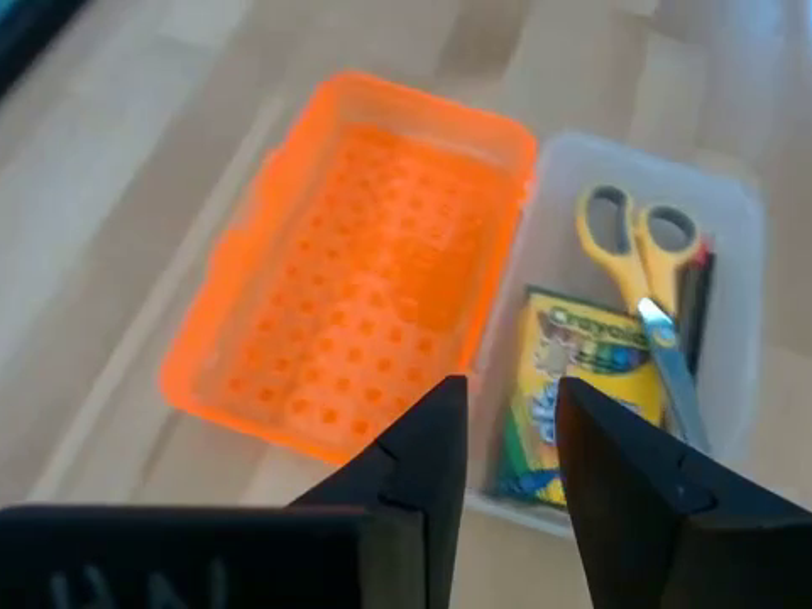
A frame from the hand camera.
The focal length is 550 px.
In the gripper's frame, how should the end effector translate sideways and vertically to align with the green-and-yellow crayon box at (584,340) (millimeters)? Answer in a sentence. To center the green-and-yellow crayon box at (584,340) on the tool axis, the gripper moves 48 millimetres to the right and 49 millimetres down.
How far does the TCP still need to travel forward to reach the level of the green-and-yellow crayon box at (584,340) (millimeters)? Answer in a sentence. Along the tool axis, the green-and-yellow crayon box sits beyond the tool tip by 148 millimetres.
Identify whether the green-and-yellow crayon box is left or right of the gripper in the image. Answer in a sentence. The green-and-yellow crayon box lies to the gripper's right.
